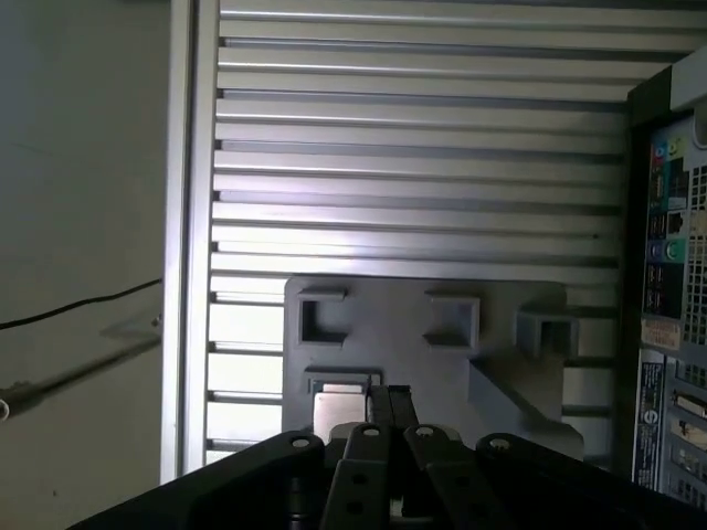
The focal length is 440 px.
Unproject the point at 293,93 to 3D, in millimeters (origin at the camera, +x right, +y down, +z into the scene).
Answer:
(-48, -138, 338)

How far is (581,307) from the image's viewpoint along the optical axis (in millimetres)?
340

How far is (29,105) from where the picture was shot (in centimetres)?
117.4

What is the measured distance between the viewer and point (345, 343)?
33.7cm

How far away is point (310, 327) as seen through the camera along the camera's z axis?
329 millimetres

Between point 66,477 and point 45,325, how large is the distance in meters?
0.430

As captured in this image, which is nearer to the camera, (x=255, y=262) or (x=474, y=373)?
(x=474, y=373)

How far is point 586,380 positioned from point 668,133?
0.190 meters

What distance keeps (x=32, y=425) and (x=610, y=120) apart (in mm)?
1495

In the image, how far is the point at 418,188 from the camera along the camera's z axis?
33.8 cm

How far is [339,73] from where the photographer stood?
33.7cm

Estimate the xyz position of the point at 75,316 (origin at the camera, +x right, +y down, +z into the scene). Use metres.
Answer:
(-0.767, 0.126, 1.188)

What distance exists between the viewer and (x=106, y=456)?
119.4 cm

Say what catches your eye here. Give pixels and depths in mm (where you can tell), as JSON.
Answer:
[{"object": "cpu", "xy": [334, 412], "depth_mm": 322}, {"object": "black cable", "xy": [77, 305]}]

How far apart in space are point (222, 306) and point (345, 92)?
0.632 feet

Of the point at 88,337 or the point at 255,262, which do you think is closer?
the point at 255,262

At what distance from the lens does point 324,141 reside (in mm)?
339

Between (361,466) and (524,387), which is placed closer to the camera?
(361,466)
